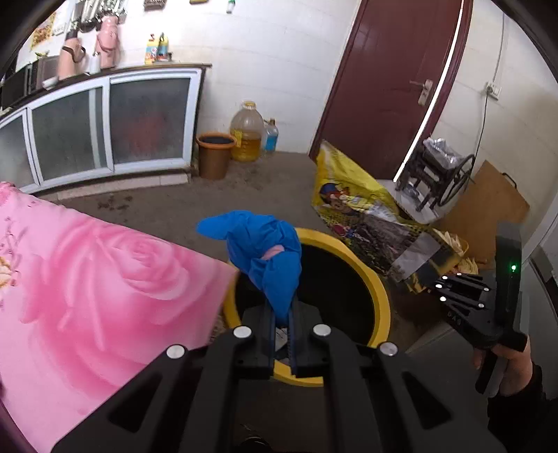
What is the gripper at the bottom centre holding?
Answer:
It is holding a crumpled piece of blue material.
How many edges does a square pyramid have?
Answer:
eight edges
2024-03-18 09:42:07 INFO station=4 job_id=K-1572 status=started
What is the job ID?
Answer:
The job ID is K-1572.
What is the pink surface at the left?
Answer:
a table with a flowered cover
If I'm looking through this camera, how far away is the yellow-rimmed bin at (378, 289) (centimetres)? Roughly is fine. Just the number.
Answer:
34
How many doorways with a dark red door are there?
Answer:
just one
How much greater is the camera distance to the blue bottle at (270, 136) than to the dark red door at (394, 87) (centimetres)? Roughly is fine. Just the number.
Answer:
65
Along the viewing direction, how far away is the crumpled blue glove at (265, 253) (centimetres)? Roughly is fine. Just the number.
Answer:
13
